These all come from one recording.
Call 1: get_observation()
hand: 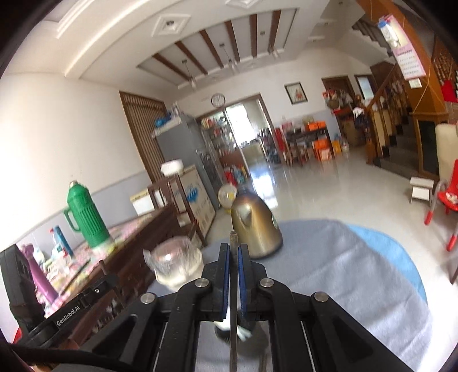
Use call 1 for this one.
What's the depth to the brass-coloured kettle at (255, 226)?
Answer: 51cm
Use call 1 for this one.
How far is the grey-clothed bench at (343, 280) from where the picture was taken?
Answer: 33cm
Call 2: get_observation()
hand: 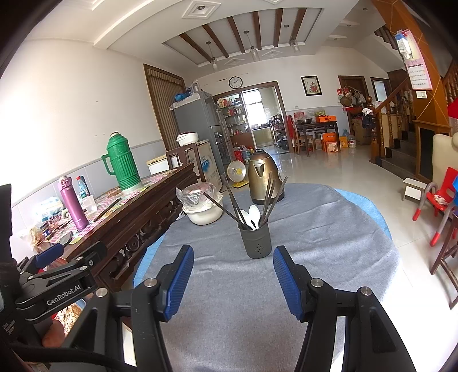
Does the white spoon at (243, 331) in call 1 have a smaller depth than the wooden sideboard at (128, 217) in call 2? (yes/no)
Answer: Yes
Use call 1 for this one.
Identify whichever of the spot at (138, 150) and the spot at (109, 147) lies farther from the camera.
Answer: The spot at (138, 150)
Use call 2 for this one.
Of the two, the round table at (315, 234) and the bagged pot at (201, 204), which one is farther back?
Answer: The bagged pot
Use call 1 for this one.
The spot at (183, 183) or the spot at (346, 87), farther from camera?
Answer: The spot at (346, 87)
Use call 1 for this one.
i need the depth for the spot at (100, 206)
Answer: 141cm
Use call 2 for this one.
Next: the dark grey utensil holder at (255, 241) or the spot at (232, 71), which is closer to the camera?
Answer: The dark grey utensil holder at (255, 241)
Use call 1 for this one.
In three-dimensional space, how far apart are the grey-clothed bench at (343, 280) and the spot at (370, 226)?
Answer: 125cm
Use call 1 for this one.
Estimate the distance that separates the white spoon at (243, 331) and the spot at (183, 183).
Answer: 197cm
